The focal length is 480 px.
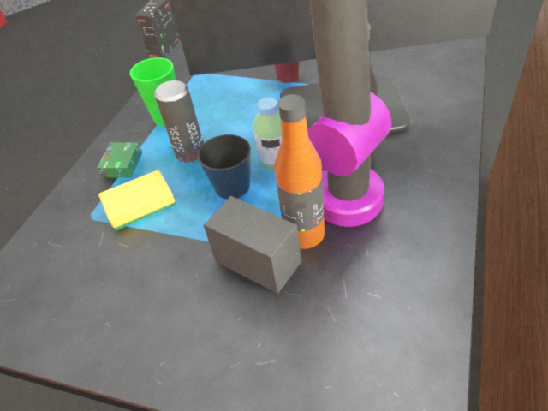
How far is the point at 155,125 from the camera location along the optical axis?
0.923m

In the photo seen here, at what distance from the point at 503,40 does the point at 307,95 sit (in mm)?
2019

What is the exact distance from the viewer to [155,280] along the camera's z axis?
2.239ft

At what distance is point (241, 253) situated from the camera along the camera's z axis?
622 mm

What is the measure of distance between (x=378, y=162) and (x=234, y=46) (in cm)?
30.0

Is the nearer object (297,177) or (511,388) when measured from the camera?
(297,177)

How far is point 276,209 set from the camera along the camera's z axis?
29.40 inches

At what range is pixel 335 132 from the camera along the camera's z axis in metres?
0.591

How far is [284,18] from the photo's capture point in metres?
0.753

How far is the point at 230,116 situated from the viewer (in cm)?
91.9

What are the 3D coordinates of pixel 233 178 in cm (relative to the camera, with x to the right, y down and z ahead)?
(-6.1, -4.0, 72.9)

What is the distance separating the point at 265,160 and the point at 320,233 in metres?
0.177

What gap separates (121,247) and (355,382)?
1.288 feet

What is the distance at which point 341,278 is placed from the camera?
64.9cm

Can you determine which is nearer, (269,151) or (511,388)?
(269,151)

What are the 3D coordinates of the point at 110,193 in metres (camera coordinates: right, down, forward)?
(-0.252, -0.018, 0.769)
